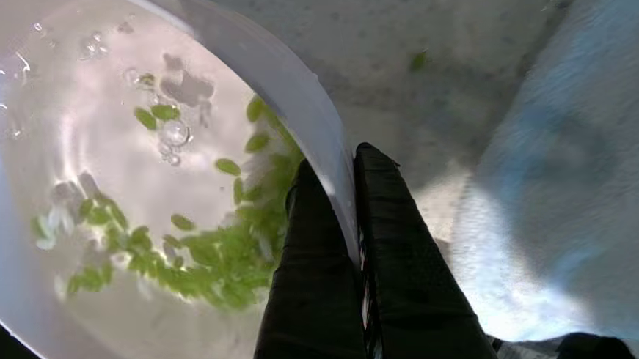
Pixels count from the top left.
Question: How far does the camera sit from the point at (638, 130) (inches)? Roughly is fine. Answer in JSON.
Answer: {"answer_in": 6}

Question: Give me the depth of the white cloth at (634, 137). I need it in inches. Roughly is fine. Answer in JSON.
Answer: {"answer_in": 6}

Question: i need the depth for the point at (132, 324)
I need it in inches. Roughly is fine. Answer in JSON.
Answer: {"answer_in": 6}

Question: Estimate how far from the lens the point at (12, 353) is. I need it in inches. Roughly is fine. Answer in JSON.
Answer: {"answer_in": 25}

